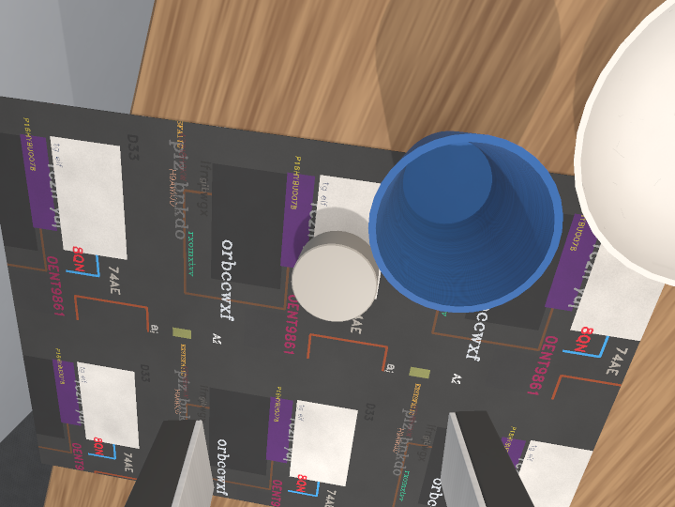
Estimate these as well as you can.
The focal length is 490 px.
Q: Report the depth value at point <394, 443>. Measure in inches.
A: 13.2
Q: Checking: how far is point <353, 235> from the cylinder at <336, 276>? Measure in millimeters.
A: 27
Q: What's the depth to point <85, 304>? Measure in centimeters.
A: 32.2
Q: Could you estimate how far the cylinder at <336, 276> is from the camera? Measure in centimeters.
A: 26.8
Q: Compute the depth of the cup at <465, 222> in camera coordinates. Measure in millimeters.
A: 263
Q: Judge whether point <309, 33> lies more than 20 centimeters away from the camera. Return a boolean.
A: true
